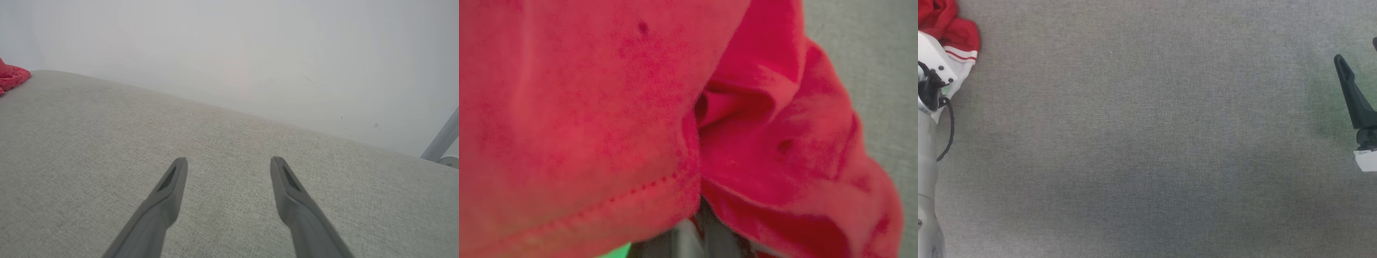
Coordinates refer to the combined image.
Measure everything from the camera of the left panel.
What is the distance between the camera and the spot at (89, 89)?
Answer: around 0.396 m
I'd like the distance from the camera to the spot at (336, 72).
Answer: around 0.385 m
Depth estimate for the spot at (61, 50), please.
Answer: around 0.663 m
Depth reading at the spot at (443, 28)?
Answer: around 0.293 m
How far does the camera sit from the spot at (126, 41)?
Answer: around 0.535 m
